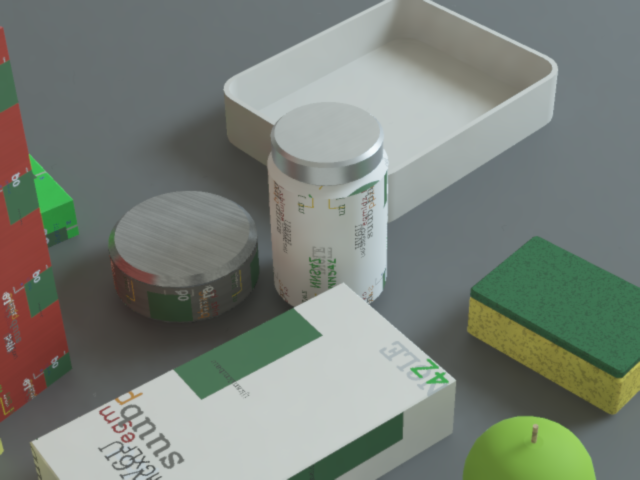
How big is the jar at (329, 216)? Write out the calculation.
True size ≈ 10.1 cm
Opposite edges: (325, 102), (332, 287)
Size in the image = √((332 − 325)² + (287 − 102)²) = 185 px
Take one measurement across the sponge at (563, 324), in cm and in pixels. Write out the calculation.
True size ≈ 6.9 cm
Opposite edges: (537, 371), (597, 266)
Size in the image = √((597 − 537)² + (371 − 266)²) = 121 px
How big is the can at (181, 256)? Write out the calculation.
True size ≈ 8.2 cm
Opposite edges: (111, 261), (257, 252)
Size in the image = √((257 − 111)² + (261 − 252)²) = 146 px
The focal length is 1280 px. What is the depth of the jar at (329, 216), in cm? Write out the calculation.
Depth = focal length × true size ÷ size in the image = 1280 × 10.1 ÷ 185 = 69.9 cm
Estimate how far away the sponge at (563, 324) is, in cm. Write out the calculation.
Depth = focal length × true size ÷ size in the image = 1280 × 6.9 ÷ 121 = 73.0 cm
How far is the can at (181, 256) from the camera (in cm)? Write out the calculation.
Depth = focal length × true size ÷ size in the image = 1280 × 8.2 ÷ 146 = 71.9 cm
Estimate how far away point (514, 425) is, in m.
0.588
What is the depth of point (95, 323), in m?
0.725
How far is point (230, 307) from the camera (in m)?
0.724
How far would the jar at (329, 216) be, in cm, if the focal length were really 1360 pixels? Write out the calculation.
Depth = focal length × true size ÷ size in the image = 1360 × 10.1 ÷ 185 = 74.2 cm
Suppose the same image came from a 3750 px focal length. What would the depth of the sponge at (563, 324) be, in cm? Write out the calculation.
Depth = focal length × true size ÷ size in the image = 3750 × 6.9 ÷ 121 = 213.8 cm
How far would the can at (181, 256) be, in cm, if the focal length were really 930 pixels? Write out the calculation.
Depth = focal length × true size ÷ size in the image = 930 × 8.2 ÷ 146 = 52.2 cm
